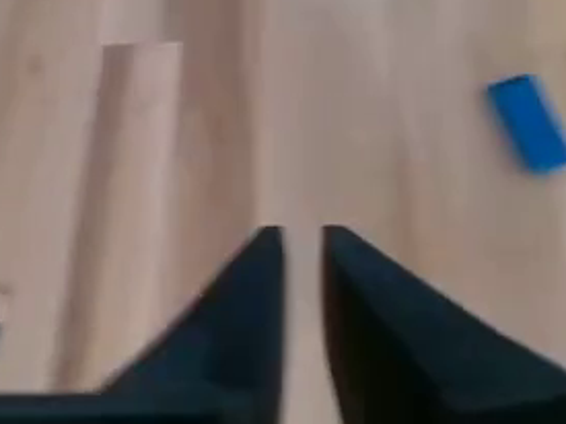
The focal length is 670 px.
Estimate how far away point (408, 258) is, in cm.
29.2
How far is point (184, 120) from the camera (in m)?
0.34
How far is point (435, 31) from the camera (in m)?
0.34
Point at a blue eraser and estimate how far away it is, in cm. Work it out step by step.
Location: (546, 151)
Opposite edges: (509, 78), (555, 170)
Size in the image = √((555 − 509)² + (170 − 78)²) = 103 px
True size ≈ 4.9 cm
Distance = focal length × true size ÷ size in the image = 670 × 4.9 ÷ 103 = 31.9 cm
